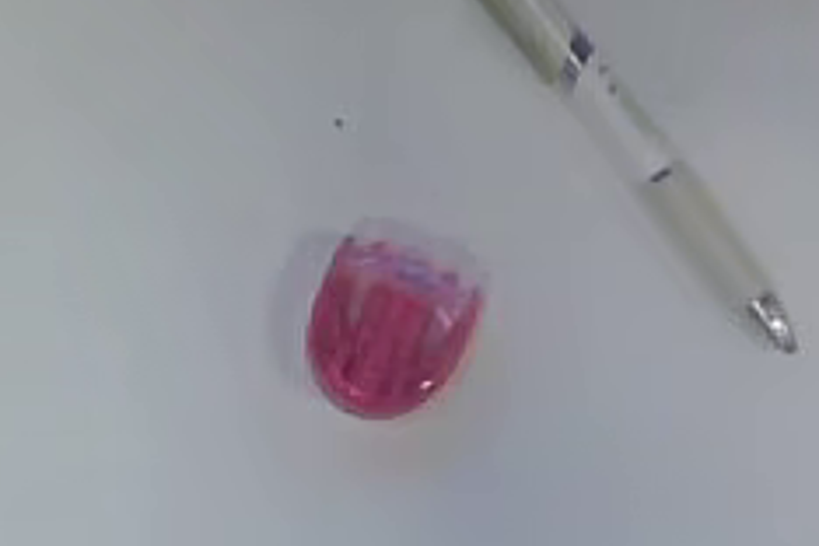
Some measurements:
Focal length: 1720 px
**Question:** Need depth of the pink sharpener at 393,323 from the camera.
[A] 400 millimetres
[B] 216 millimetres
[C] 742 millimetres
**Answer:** A

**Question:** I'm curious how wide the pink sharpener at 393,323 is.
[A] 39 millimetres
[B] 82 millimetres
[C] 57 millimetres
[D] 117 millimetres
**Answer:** A

